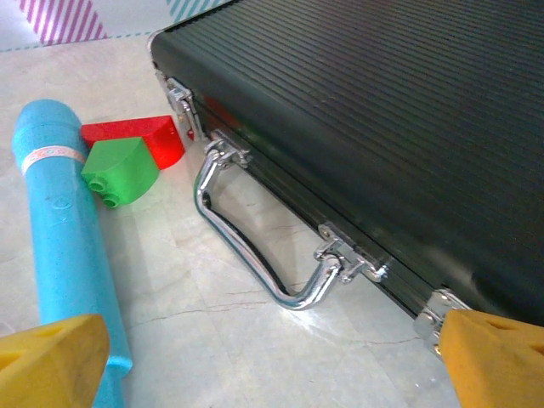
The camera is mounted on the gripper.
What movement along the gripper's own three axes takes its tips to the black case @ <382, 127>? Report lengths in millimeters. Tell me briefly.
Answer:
Estimate: 46 millimeters right, 40 millimeters up and 71 millimeters forward.
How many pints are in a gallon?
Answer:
Eight pints
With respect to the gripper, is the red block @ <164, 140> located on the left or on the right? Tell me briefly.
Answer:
Left, I think.
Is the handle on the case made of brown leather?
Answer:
No, it's shiny silver metal.
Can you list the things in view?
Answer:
Black case, blue tube-shaped object, red block, green block, yellow gripper fingers
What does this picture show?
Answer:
A black ridged case with a shiny metal handle lies on a pale surface beside a blue tube-shaped object and two toy blocks, with yellow gripper fingers at the edges.
